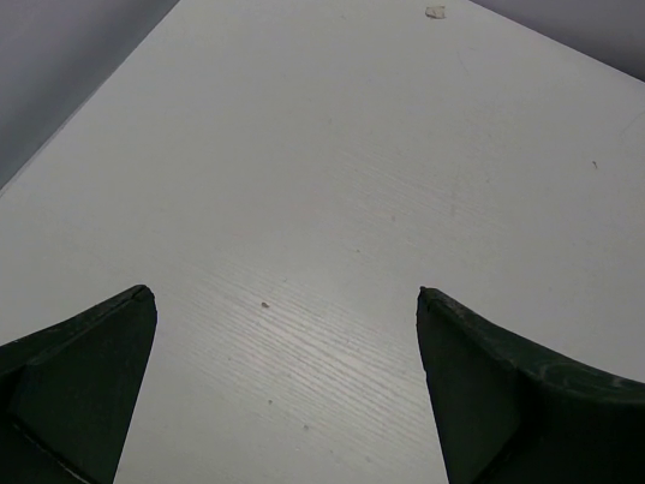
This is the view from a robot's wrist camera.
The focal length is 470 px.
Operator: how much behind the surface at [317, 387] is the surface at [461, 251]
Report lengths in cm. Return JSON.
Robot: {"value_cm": 7.9}
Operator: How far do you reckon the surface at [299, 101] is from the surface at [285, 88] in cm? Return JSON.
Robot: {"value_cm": 2.3}
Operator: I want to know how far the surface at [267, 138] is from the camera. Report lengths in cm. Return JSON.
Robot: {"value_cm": 47.4}
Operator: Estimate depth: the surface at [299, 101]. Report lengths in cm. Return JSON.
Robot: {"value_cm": 50.1}
